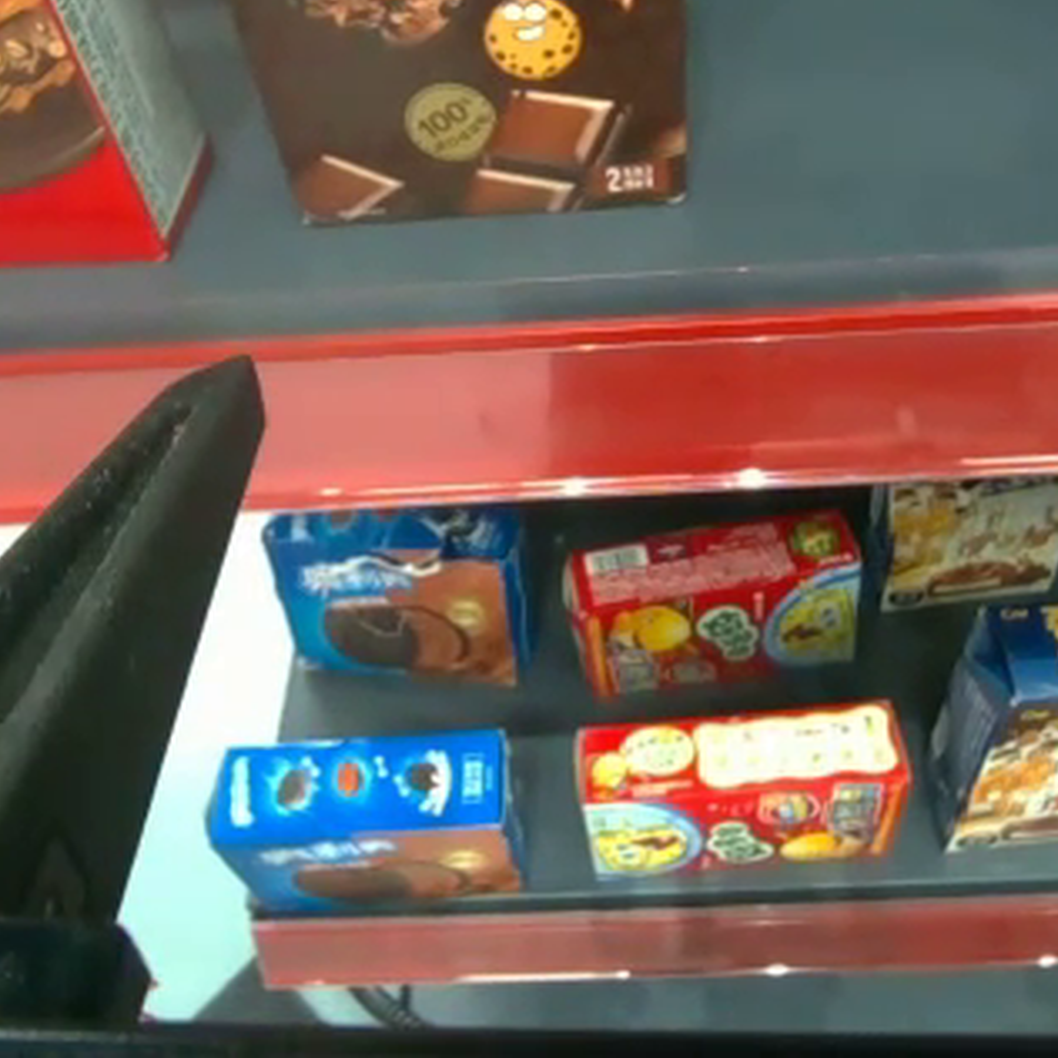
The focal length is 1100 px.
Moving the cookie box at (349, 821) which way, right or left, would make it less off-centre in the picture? Right.
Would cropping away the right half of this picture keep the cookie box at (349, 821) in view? Yes.
